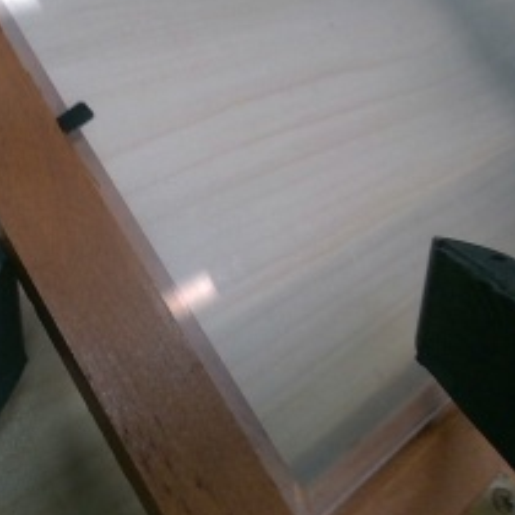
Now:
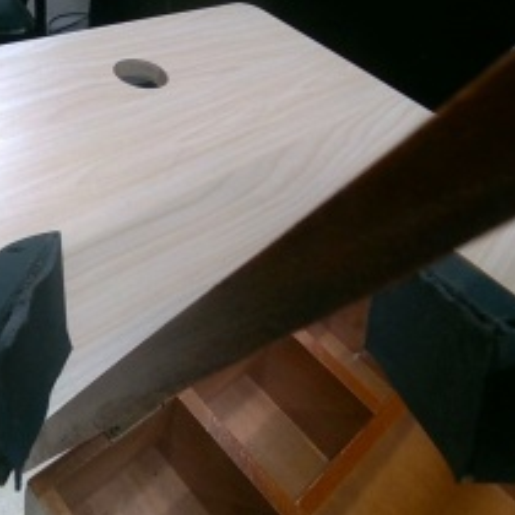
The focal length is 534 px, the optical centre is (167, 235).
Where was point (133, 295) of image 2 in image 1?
[337, 196]
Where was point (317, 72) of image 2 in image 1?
out of view
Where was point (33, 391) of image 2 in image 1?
on the gripper
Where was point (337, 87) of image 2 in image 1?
out of view
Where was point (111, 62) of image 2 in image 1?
out of view
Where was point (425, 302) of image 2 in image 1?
on the gripper
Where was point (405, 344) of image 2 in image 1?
on the gripper
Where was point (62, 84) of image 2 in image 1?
out of view
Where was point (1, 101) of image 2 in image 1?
out of view
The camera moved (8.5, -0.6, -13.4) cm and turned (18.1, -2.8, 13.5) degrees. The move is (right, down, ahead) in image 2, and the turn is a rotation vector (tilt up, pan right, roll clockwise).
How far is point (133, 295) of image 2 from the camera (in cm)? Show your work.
In image 1: (337, 196)
Lens distortion: small
With the camera's turn undone = (337, 196) rotated by (-18.1, 2.8, -13.5) degrees = (375, 323)
Disparity in x = 375 - 133 = 242 px
Pixels from centre = 375 - 167 = 208 px
Depth = (focal length × move right - pixels from centre × move ahead) / disparity = (534 × 8.5 - 208 × (-13.4)) / 242 = (4539 - (-2787.2)) / 242 = 7326.2 / 242 = 30.3 cm
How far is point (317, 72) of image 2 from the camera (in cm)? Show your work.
In image 1: out of view, so can't triangulate
Estimated depth ≈ 55.6 cm
